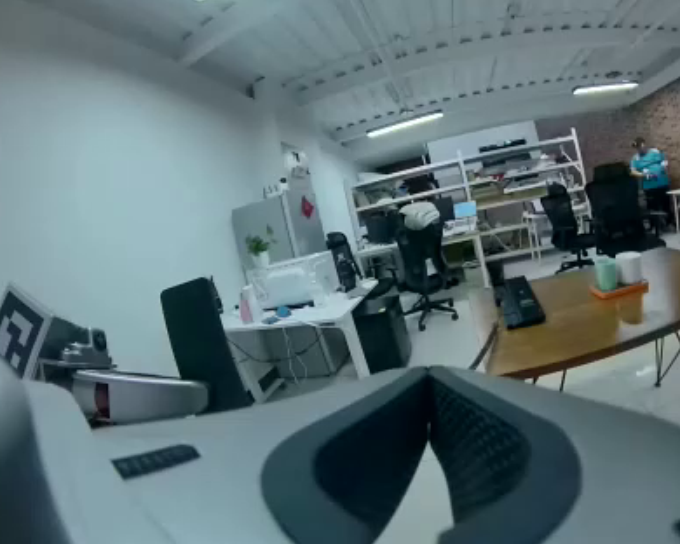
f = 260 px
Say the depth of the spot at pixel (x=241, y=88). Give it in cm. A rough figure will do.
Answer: In camera coordinates, the spot at pixel (x=241, y=88) has a depth of 240 centimeters.
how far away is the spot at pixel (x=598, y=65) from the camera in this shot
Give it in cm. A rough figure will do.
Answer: From the viewpoint of this photo, the spot at pixel (x=598, y=65) is 180 centimeters away.
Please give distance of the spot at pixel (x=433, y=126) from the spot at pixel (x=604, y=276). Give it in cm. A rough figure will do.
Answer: Measured point to point, the spot at pixel (x=433, y=126) and the spot at pixel (x=604, y=276) are 405 centimeters apart.
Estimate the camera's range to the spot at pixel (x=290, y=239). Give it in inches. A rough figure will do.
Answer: The range from the camera to the spot at pixel (x=290, y=239) is 76 inches.
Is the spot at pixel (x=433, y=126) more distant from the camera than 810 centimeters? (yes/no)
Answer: no
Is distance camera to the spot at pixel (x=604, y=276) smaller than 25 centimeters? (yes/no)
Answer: no
